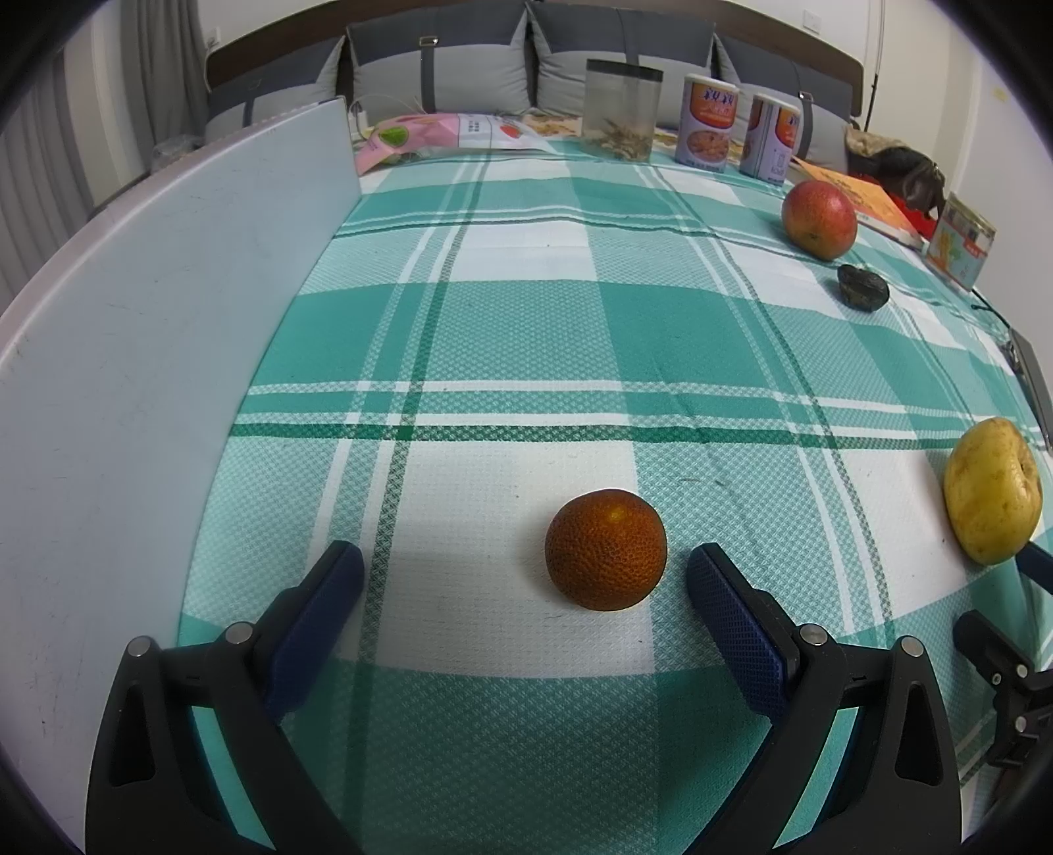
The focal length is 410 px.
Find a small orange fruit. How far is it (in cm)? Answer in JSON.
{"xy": [605, 541], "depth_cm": 9.0}
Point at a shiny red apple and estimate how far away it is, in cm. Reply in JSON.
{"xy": [817, 212], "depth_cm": 20.8}
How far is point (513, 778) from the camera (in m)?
0.07
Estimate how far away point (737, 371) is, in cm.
15.7
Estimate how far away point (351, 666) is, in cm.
9.2
